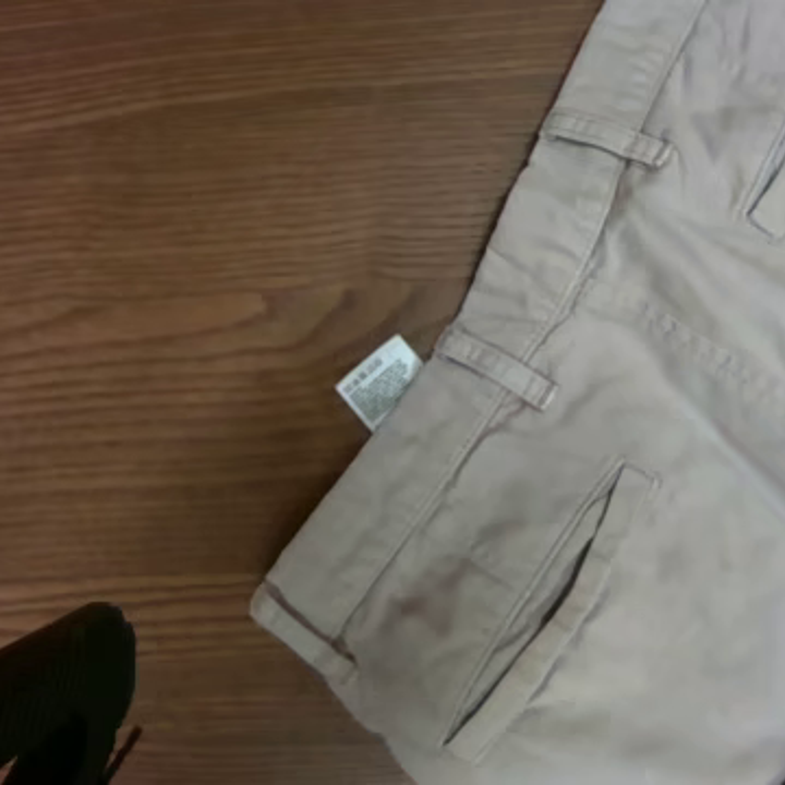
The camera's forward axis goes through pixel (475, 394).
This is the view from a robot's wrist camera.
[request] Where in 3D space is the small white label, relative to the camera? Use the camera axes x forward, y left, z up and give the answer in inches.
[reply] (12.4, 1.8, 0.1)
